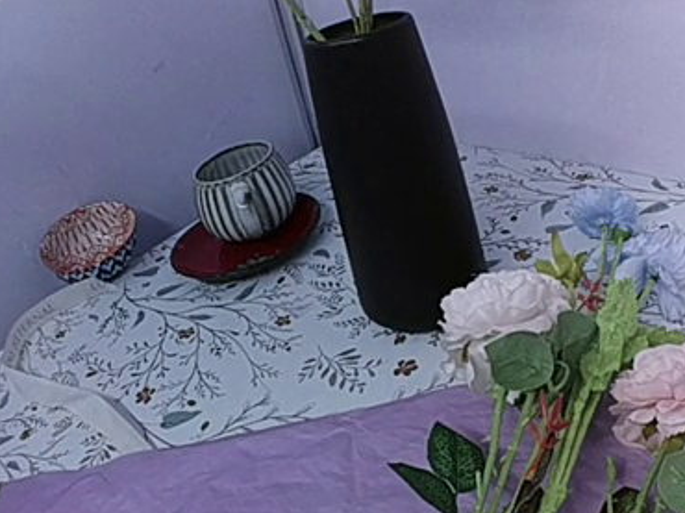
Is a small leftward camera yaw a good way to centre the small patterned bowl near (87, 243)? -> yes
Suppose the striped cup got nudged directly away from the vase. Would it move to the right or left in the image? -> left
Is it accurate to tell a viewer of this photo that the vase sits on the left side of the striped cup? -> no
